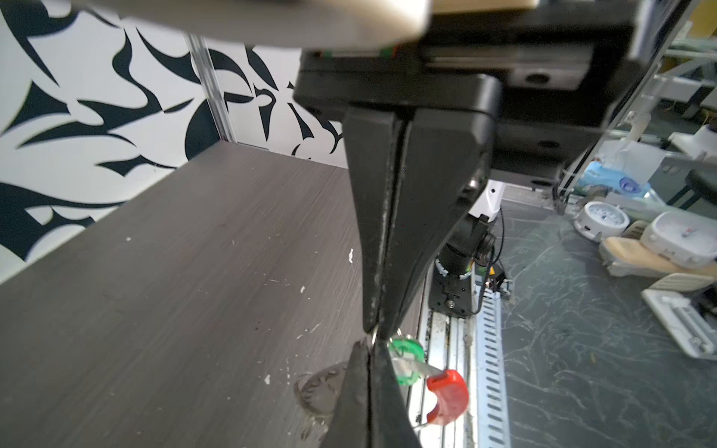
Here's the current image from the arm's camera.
the spot at pixel (626,281) compared to the spot at pixel (461,38), nearer	The spot at pixel (461,38)
how much farther the spot at pixel (283,81) is than the spot at pixel (259,404)	15 inches
farther item, the spot at pixel (257,80) vs the spot at pixel (401,70)	The spot at pixel (257,80)
range the spot at pixel (259,404) to the spot at pixel (461,38)	16 inches
spatial distance the spot at pixel (257,80) to the spot at pixel (626,281)	39 inches
the spot at pixel (433,202) camera distance	3 inches
